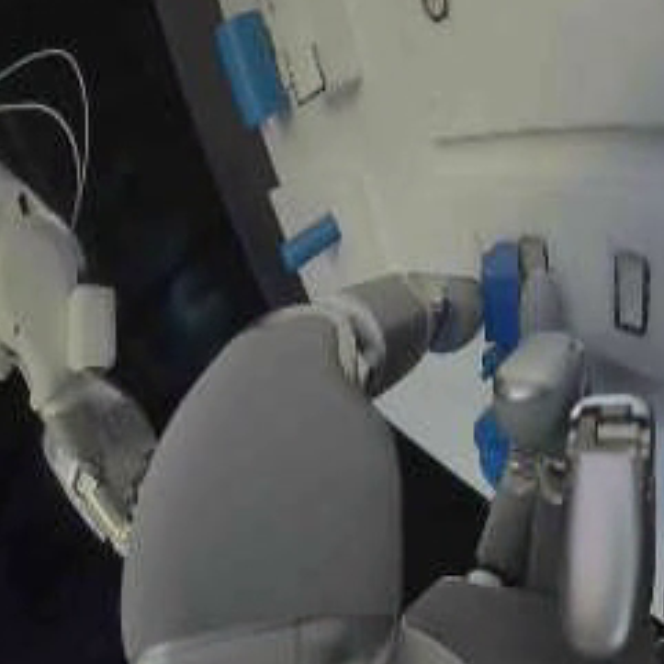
<question>How much distance separates the camera from the spot at pixel (497,108)? Measure in mm. No need to be exact.</question>
<answer>About 117 millimetres</answer>
<question>dist the spot at pixel (497,108) to the spot at pixel (654,64)? Measure in mm. No need to be exact.</question>
<answer>About 58 millimetres</answer>
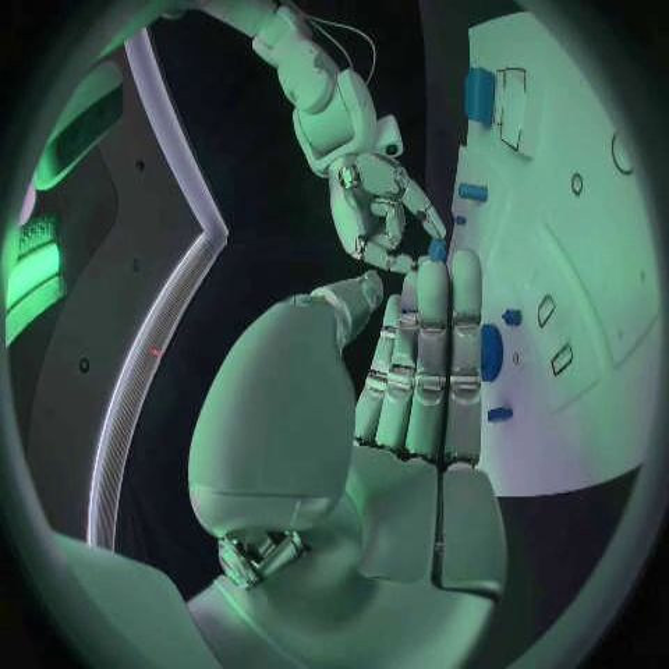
<question>How much distance separates the camera from the spot at pixel (508,372)? Measure in mm. No need to be exact.</question>
<answer>About 175 millimetres</answer>
<question>dist the spot at pixel (502,347) to the spot at pixel (495,188)? Measure in mm. No need to be exact.</question>
<answer>About 162 millimetres</answer>
